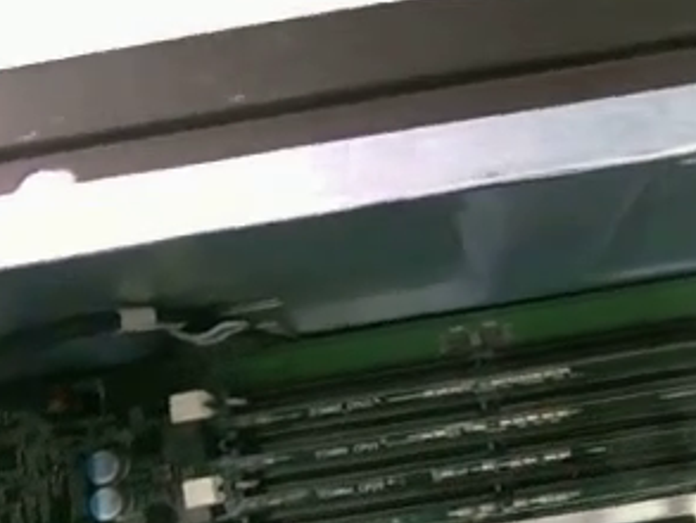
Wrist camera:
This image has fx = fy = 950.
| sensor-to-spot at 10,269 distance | 9.4 centimetres. |
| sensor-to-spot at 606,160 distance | 8.6 centimetres. |
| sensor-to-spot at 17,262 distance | 9.2 centimetres. |
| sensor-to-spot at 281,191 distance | 9.0 centimetres. |
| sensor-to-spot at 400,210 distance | 9.3 centimetres. |
